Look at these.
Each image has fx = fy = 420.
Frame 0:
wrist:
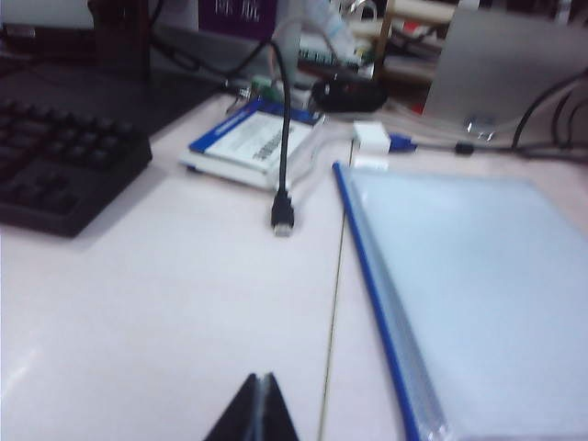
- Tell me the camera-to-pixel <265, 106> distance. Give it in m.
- 0.534m
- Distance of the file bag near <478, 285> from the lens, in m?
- 0.339m
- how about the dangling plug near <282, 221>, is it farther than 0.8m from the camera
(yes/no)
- no
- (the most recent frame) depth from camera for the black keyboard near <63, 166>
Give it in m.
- 0.347m
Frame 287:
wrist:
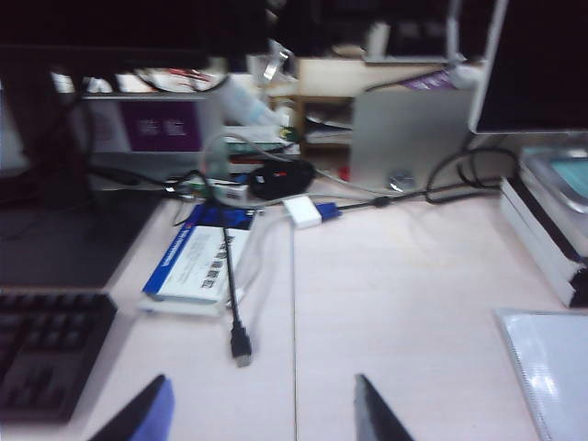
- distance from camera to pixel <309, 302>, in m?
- 0.491m
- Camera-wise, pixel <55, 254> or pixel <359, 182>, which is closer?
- pixel <55, 254>
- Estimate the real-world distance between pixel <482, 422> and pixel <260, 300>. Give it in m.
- 0.257m
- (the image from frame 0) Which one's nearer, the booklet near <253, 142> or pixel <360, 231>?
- pixel <360, 231>
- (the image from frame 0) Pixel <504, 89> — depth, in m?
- 0.584m
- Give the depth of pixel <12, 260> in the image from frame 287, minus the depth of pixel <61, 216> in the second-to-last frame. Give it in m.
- 0.225m
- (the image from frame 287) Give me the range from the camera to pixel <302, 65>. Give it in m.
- 0.783m
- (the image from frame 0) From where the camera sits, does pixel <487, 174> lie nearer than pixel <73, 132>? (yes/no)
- no
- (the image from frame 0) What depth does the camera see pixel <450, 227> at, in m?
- 0.404m
